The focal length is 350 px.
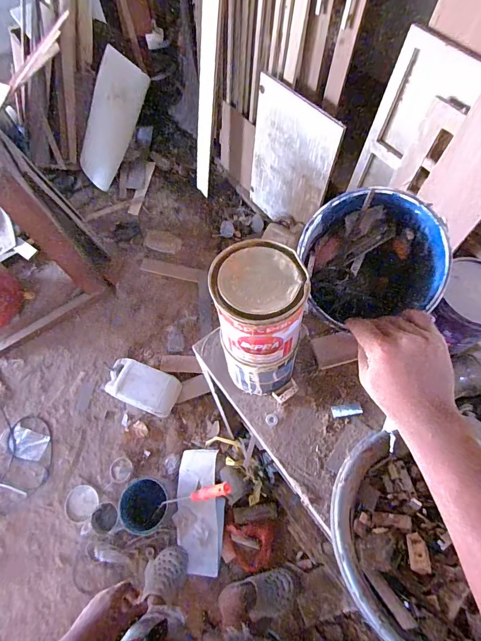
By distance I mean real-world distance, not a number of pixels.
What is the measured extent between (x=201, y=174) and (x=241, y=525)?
1.82m

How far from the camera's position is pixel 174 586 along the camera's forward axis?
1.25m

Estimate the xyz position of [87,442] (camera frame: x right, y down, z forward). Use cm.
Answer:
(-69.6, 55.3, 157.6)

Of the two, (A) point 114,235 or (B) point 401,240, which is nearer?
(B) point 401,240

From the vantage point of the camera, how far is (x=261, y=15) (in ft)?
4.67

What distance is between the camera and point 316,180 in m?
1.52

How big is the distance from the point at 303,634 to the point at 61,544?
966 mm

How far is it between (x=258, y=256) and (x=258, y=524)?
49.01 inches

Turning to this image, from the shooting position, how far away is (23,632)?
4.120 feet

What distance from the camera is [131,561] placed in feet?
4.31

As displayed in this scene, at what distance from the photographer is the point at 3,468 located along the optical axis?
1.48 m

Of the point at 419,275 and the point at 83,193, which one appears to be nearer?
the point at 419,275

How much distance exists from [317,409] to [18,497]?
1541mm

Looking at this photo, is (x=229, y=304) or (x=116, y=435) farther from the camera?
(x=116, y=435)

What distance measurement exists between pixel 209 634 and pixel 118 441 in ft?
2.55

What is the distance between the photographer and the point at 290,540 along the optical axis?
1290 millimetres

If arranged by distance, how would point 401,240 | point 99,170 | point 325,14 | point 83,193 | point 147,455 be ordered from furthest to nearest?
point 83,193 → point 99,170 → point 147,455 → point 325,14 → point 401,240

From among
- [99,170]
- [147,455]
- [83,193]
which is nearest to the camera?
[147,455]

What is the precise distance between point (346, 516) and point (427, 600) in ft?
0.37

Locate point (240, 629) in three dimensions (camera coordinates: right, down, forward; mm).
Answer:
(-1, 742, 831)

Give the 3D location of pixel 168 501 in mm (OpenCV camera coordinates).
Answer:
(-282, 715, 1367)

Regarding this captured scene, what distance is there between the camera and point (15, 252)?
1988mm

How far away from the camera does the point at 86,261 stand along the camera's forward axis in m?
1.89
